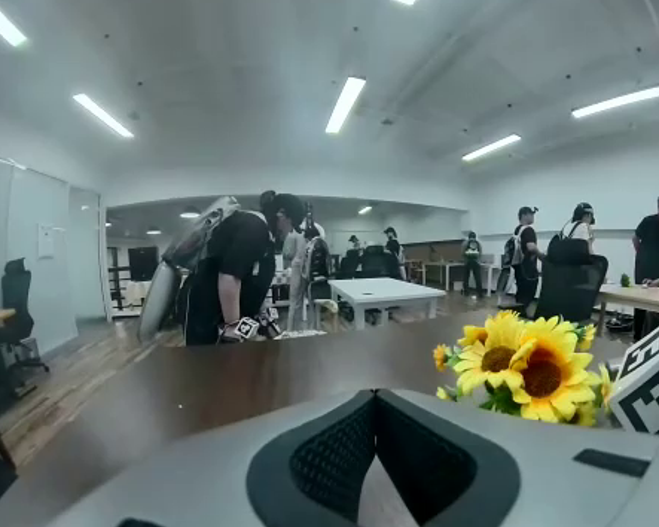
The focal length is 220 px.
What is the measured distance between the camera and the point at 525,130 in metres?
2.746

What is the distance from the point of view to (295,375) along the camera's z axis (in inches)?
18.28

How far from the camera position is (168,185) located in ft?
11.741

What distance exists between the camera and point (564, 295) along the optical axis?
97.5cm

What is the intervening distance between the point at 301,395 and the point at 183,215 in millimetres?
5201

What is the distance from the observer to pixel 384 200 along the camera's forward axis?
453.3cm

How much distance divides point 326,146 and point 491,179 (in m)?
3.682

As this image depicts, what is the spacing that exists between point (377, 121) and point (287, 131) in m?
1.551

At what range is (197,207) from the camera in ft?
14.711

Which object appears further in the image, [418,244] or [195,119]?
[418,244]

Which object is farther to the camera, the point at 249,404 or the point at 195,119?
the point at 195,119

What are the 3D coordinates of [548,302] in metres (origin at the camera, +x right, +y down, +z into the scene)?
(1.496, 0.246, 1.091)

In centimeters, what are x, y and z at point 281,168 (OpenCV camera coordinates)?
(-89.3, -172.3, 402.6)

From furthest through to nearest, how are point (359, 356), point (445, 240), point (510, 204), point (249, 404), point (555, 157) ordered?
1. point (445, 240)
2. point (510, 204)
3. point (555, 157)
4. point (359, 356)
5. point (249, 404)

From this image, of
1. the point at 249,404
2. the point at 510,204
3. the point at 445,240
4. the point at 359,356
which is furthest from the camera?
the point at 445,240

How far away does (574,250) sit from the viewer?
0.925m

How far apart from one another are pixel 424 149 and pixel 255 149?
3376mm

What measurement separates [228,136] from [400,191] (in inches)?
137.52

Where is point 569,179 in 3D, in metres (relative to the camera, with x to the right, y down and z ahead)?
(3.970, -1.597, 2.440)

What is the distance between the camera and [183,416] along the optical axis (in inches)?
12.77

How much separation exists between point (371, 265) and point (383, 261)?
20.8 cm

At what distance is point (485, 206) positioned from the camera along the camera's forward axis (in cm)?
438.9

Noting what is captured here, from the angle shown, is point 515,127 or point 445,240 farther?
point 445,240
